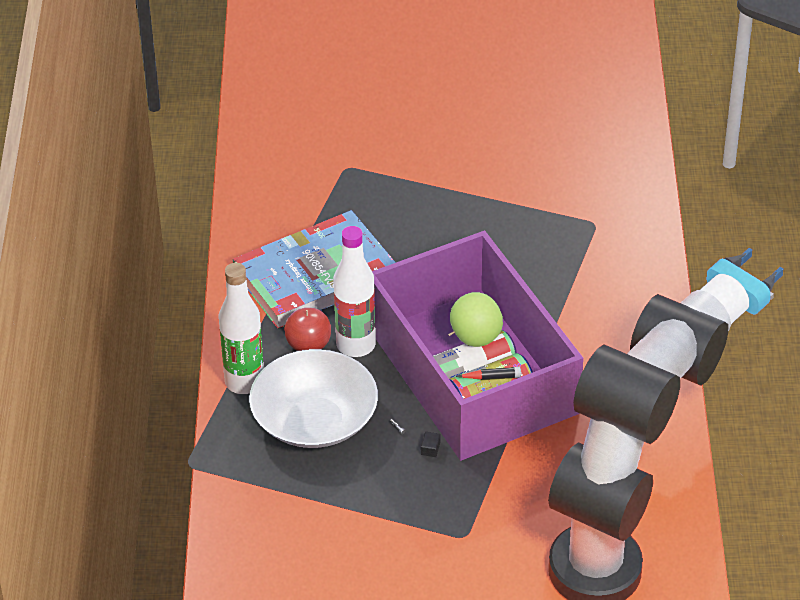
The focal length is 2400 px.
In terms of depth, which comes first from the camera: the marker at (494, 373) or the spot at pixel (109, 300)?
marker at (494, 373)

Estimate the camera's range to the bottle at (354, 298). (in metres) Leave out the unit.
3.54

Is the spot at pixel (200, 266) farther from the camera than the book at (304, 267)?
Yes.

